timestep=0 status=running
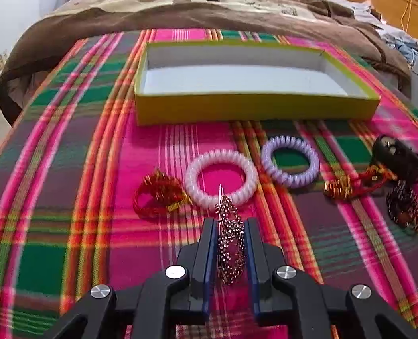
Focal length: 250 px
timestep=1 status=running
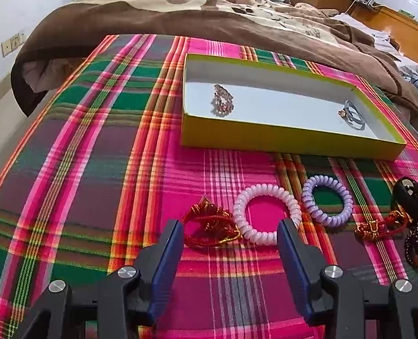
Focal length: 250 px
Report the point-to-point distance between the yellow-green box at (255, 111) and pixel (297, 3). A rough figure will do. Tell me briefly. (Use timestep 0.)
My estimate is 1294 mm.
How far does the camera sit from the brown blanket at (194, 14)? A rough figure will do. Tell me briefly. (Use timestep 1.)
Estimated at 735 mm.
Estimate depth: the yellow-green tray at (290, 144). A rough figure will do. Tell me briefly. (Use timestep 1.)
223 mm.
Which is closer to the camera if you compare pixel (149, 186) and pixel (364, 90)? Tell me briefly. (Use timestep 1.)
Pixel (149, 186), by the look of it.
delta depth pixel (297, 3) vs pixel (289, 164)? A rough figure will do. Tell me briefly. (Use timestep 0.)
Pixel (297, 3) is 876 mm farther back.
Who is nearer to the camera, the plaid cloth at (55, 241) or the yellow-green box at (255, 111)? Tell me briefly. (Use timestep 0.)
The plaid cloth is closer.
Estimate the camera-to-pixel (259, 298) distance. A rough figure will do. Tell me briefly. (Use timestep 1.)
Roughly 136 mm.
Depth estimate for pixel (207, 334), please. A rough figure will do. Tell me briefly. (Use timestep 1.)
It's about 116 mm away.
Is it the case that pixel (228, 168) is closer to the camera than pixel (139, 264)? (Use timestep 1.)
no
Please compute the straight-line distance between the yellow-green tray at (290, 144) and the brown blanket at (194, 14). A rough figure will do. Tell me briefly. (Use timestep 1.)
I get 740 mm.
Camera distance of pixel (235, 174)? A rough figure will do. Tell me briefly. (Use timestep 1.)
Around 205 mm.
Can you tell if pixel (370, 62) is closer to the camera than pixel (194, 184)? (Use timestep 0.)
no
